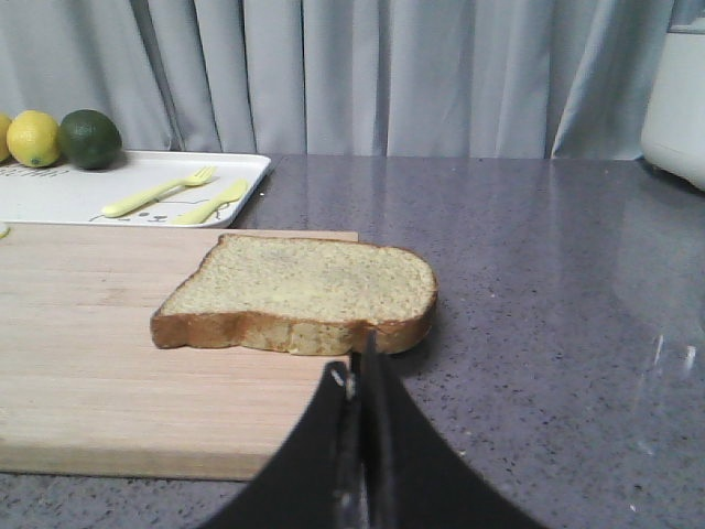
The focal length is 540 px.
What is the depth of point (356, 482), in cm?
8.5
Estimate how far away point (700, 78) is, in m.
0.549
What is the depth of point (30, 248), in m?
0.389
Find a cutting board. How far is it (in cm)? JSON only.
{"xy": [99, 402], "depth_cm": 23.7}
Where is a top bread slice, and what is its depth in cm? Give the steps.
Position in the image: (297, 297)
Endpoints: (176, 289), (435, 302)
Span in the image = √((435 − 176)² + (302 − 289)²) = 259 px
Actual span ≈ 14.1 cm
Depth = focal length × actual span / span in the image = 540 × 14.1 / 259 = 29.4 cm
